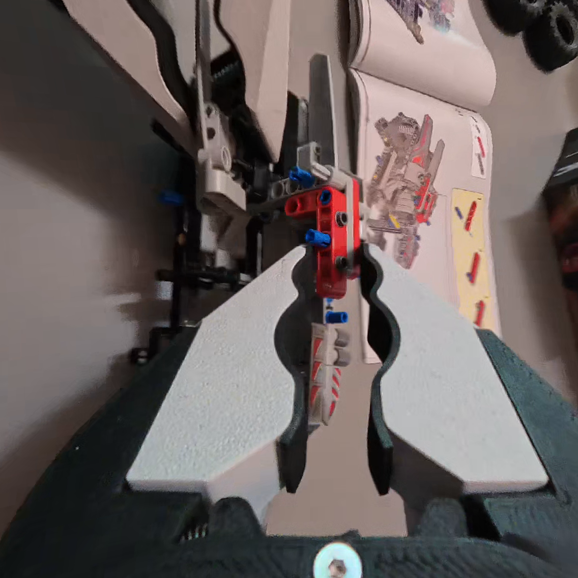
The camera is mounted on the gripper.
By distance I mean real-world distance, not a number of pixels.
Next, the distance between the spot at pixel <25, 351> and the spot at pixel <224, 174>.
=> 114 millimetres
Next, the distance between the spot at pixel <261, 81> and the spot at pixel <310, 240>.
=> 55 millimetres
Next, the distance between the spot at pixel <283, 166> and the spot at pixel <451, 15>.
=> 253 millimetres
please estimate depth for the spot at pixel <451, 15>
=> 308 millimetres
